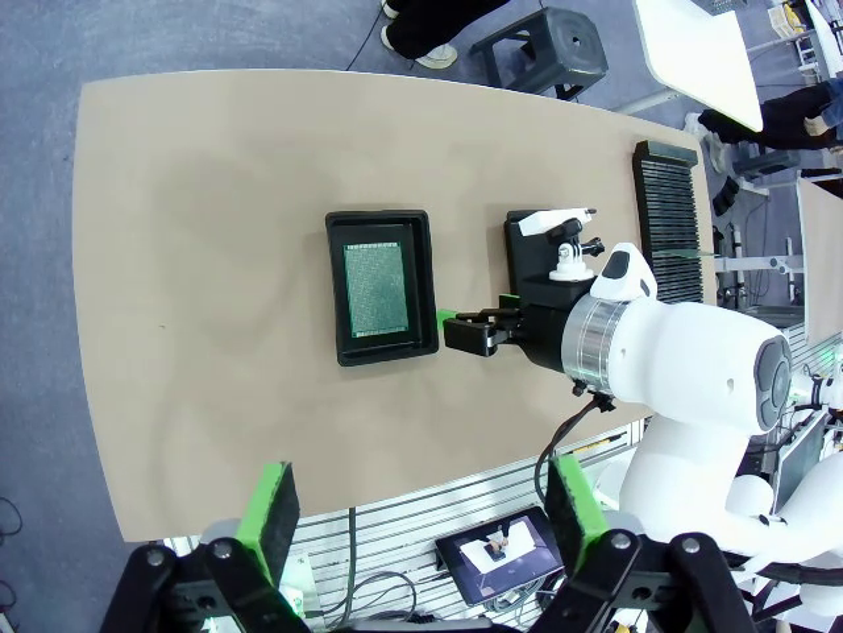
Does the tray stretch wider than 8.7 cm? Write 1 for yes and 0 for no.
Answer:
1
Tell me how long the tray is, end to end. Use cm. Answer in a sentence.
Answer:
Tip to tip, the tray measures about 19.1 cm.
